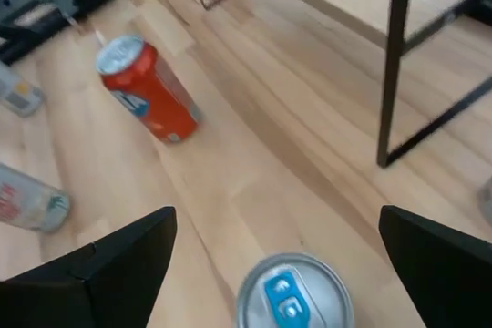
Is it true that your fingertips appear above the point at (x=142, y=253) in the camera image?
yes

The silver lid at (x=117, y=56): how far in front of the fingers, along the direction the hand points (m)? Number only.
0.207

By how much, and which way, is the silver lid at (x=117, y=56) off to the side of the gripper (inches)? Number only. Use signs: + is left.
5.6

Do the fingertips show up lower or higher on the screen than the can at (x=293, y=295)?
higher

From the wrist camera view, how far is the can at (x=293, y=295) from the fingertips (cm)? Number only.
4.2

